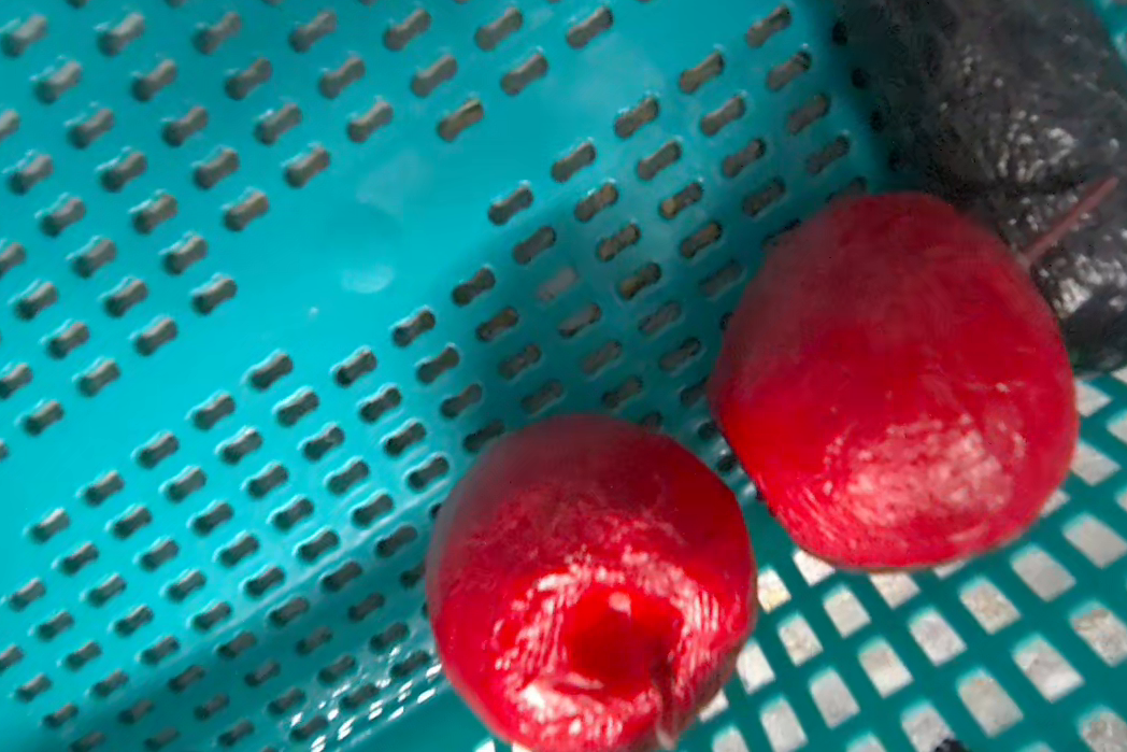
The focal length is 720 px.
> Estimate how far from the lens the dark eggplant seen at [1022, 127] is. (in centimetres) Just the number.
12.1
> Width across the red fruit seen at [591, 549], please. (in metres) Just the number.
0.057
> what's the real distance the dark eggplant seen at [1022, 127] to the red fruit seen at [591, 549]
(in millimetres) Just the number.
98
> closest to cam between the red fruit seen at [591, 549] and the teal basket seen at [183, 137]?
red fruit
